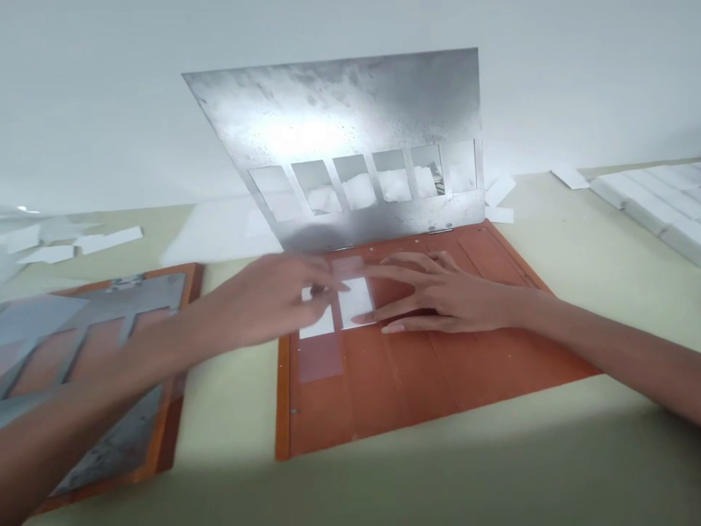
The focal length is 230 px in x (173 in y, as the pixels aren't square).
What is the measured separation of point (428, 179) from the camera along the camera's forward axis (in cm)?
31.8

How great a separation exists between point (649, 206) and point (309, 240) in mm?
493

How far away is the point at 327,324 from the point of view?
0.867 ft

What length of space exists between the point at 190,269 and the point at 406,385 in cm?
33.0

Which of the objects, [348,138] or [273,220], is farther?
[273,220]

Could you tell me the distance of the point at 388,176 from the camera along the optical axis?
33.7cm

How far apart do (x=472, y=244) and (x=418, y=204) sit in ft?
0.337

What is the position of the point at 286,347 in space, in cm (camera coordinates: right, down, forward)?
(-6.2, 11.4, 25.9)

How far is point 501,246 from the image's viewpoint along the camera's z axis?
0.274 metres

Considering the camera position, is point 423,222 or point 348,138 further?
point 423,222

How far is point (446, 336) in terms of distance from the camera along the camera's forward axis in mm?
221

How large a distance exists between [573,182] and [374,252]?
411mm

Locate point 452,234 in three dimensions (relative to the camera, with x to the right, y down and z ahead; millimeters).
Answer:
(145, -54, 306)

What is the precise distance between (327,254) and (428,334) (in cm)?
18.9

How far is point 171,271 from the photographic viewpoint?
14.65 inches

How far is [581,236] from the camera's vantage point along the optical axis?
0.892ft

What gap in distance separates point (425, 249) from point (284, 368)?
23.6 centimetres

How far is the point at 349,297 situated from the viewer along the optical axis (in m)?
0.279

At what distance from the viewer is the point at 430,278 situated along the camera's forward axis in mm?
225

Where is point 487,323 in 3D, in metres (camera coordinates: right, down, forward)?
(0.127, 0.076, 0.193)
